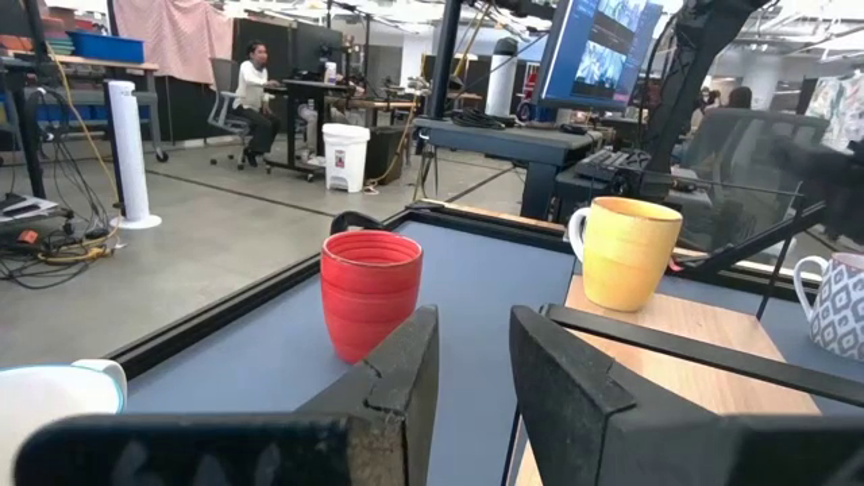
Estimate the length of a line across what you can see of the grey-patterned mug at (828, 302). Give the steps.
Actual span ≈ 10.5 cm
Endpoints: (828, 261), (828, 350)
Apparent span = 350 - 261 = 89 px
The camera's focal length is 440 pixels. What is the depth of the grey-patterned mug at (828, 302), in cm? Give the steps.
Distance from the camera = focal length · actual span / apparent span = 440 · 10.5 / 89 = 51.9 cm
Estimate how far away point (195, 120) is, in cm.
428.3
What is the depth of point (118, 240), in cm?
237.0
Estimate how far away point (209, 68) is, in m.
4.10
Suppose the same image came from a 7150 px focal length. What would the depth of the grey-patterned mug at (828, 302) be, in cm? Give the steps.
Distance from the camera = focal length · actual span / apparent span = 7150 · 10.5 / 89 = 843.5 cm
